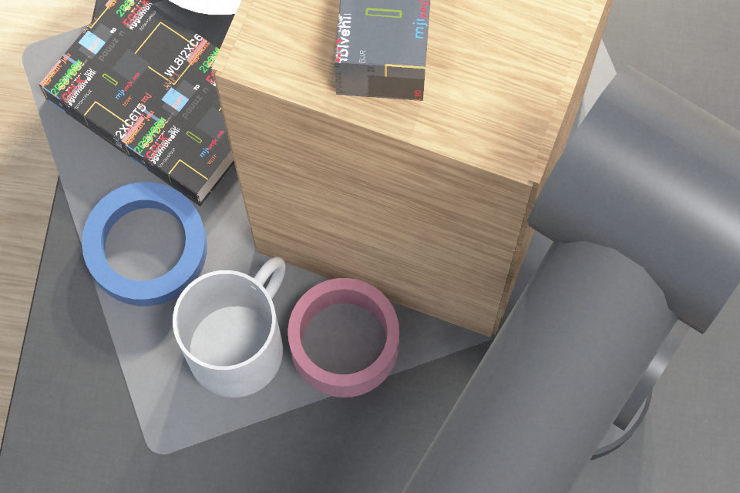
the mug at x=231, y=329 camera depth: 149 centimetres
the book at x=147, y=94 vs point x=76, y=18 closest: The book at x=147, y=94
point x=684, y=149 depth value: 87 centimetres
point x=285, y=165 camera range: 124 centimetres
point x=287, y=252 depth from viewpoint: 148 centimetres
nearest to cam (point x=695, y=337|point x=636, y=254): Point x=636, y=254
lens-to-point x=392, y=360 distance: 146 centimetres
